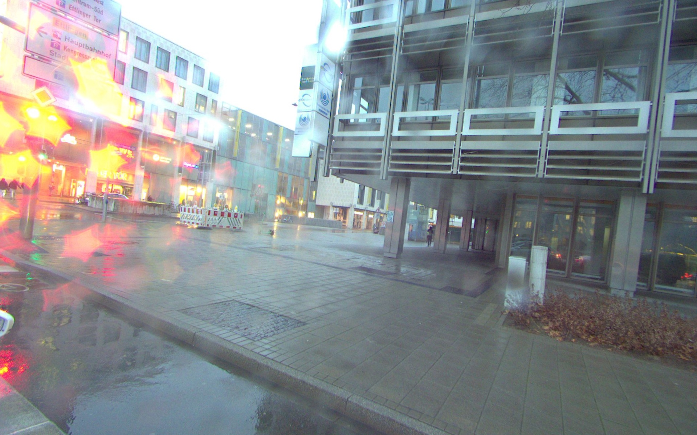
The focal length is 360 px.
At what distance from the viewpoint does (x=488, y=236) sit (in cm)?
3409

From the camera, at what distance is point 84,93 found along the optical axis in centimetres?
992

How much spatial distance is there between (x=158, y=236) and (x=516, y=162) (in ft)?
42.1

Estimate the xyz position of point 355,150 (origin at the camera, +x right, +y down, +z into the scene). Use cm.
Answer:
(25, -303, 1468)

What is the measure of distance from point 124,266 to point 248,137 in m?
58.9

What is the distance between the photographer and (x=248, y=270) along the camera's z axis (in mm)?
8117

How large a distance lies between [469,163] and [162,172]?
4970cm

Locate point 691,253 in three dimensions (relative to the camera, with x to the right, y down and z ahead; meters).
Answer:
(23.89, 1.79, 25.07)

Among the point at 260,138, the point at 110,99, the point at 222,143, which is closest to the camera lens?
the point at 110,99

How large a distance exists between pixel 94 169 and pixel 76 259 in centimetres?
4091

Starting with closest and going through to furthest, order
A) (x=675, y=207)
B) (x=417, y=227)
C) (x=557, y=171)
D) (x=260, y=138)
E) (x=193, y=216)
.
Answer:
(x=557, y=171), (x=675, y=207), (x=193, y=216), (x=417, y=227), (x=260, y=138)

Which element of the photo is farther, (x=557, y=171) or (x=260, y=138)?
(x=260, y=138)

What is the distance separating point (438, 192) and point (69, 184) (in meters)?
53.3

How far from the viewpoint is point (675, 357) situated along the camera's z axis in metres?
5.24

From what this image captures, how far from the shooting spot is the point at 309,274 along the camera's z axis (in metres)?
8.37

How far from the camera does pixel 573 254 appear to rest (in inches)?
536

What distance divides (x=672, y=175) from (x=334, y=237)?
70.4 feet

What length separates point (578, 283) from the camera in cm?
1230

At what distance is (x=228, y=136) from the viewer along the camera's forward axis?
5882 centimetres

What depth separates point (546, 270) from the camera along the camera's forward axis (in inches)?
284

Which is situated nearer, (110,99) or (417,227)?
(110,99)

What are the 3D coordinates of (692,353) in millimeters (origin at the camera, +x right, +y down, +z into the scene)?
(4815, 1711, 5031)
